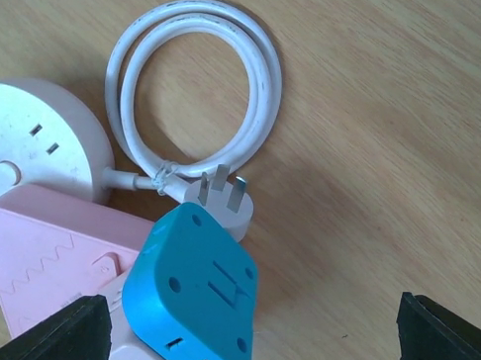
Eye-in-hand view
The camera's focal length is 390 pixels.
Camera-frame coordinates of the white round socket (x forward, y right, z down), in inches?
8.3, -5.2, -0.7

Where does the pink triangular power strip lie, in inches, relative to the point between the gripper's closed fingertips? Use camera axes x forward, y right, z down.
3.9, -4.1, 0.3

